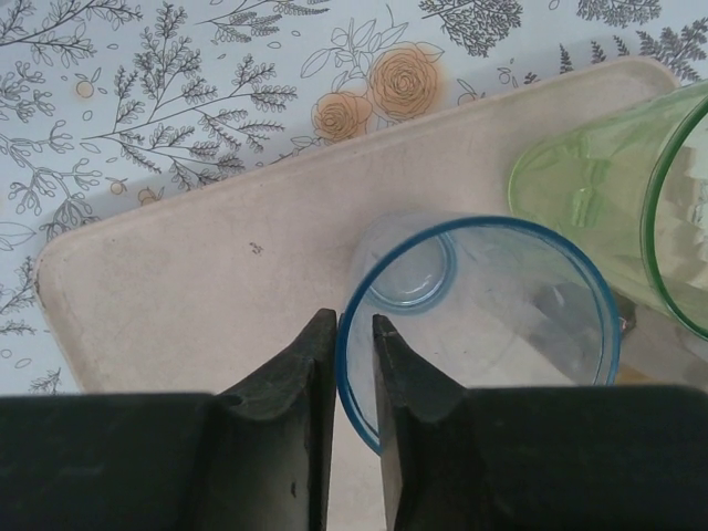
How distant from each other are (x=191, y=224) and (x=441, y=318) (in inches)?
6.26

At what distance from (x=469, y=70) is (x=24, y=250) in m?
0.28

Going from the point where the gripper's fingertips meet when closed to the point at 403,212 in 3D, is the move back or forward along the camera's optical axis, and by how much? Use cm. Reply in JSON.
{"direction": "forward", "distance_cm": 10.6}

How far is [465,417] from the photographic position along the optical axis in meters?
0.03

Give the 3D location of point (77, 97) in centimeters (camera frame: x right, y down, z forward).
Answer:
(-15.1, -9.4, 23.8)

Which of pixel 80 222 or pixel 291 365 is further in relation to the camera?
pixel 80 222

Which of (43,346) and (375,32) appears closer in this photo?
(375,32)

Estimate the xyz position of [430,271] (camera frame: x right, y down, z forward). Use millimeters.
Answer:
(48, 3, 259)

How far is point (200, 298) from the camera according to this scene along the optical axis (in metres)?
0.26

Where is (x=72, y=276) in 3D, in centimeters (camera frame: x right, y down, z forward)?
(-16.6, 0.6, 25.7)

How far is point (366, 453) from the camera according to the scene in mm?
289

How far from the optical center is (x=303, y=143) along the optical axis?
247 millimetres

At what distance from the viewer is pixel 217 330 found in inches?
10.52

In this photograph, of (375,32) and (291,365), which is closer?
(291,365)

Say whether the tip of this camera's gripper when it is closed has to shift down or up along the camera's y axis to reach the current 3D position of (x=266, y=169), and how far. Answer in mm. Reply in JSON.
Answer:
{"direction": "up", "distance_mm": 72}

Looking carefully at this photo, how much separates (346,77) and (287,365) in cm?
19.3

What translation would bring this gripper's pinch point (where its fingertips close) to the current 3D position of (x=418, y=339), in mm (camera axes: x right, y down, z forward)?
(41, 26, 118)

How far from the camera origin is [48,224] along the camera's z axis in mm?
253

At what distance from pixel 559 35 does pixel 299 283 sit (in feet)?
0.67

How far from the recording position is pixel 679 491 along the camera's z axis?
3.0 centimetres

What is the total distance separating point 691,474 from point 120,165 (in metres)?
0.28

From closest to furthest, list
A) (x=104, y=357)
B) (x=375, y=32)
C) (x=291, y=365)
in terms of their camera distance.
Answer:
1. (x=291, y=365)
2. (x=375, y=32)
3. (x=104, y=357)

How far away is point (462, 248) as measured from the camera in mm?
252

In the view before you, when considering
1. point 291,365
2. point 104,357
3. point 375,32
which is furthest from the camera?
point 104,357

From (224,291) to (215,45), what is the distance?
138 mm

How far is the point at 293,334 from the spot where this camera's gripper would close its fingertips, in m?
0.13

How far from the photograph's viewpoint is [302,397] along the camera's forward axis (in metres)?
0.08
